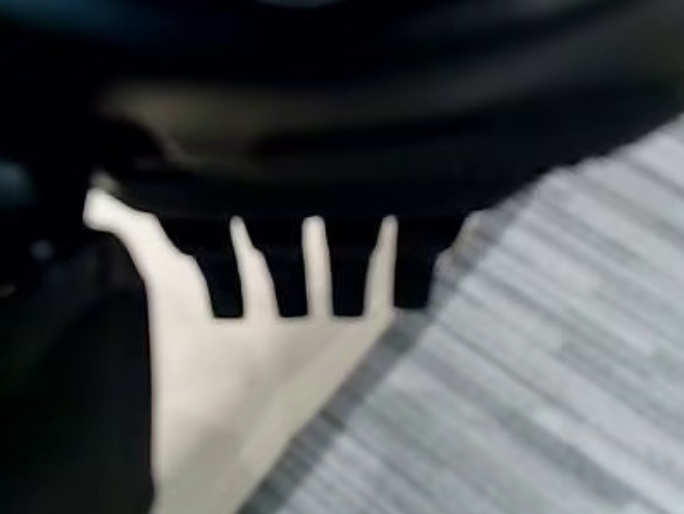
Query: If you measured from the camera, would the spot at (521, 359) or the spot at (266, 164) be closer?
Result: the spot at (266, 164)
Query: please estimate depth for the spot at (557, 487)
Result: 0.581 meters
Query: what is distance of the spot at (481, 463) to the camera
Result: 0.595 meters
